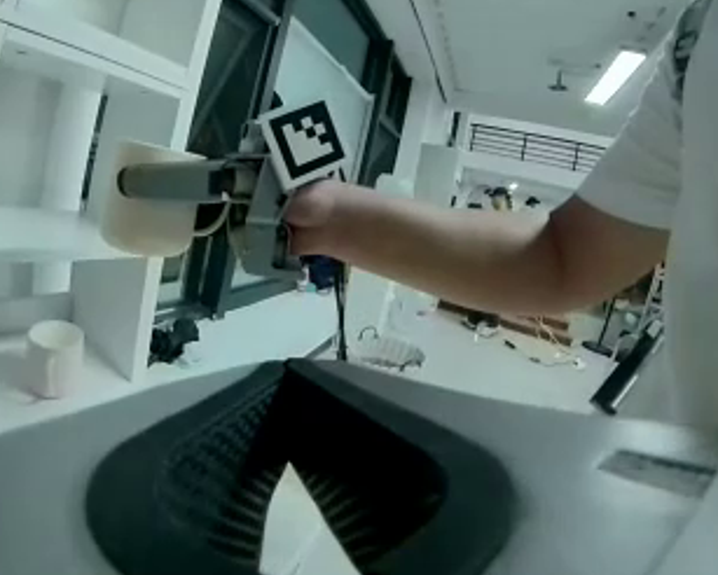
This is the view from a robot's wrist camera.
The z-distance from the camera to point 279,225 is 29.7 cm.
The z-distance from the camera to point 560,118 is 414.8 cm.
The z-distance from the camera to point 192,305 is 162.6 cm.
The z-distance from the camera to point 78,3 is 34.8 cm.
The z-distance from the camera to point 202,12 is 37.8 cm.
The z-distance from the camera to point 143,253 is 26.3 cm.
